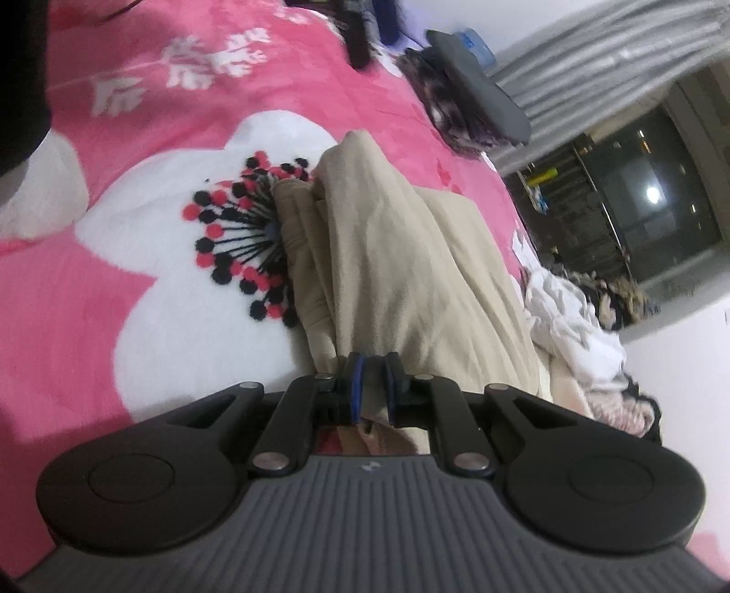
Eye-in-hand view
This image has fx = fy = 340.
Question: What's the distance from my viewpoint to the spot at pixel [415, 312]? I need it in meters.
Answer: ~0.151 m

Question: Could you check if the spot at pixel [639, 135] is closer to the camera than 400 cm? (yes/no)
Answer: yes

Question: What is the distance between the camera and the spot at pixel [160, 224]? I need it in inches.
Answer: ~5.7 in

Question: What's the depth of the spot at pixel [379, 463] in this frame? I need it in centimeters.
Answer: ~5.7 cm

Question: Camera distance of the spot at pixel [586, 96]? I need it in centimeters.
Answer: ~130.7 cm

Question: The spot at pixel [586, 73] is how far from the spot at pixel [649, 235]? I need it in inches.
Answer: ~86.0 in

